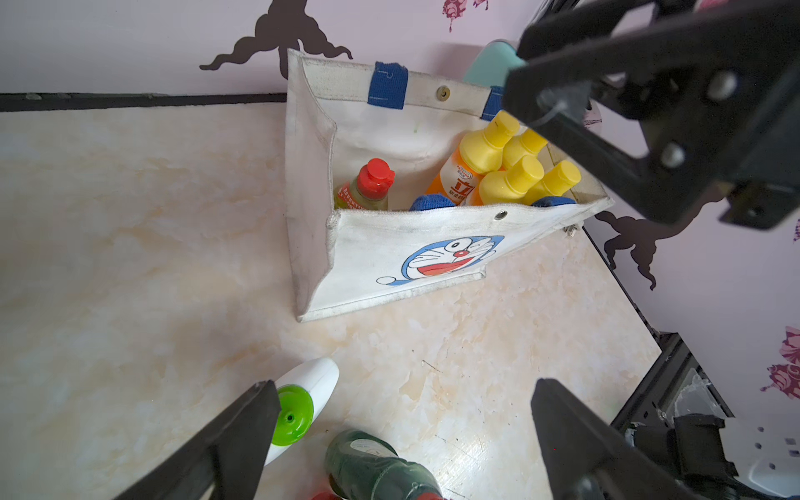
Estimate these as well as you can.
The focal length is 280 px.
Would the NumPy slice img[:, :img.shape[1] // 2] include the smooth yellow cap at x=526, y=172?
No

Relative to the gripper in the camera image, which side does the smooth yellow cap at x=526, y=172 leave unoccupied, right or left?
Left

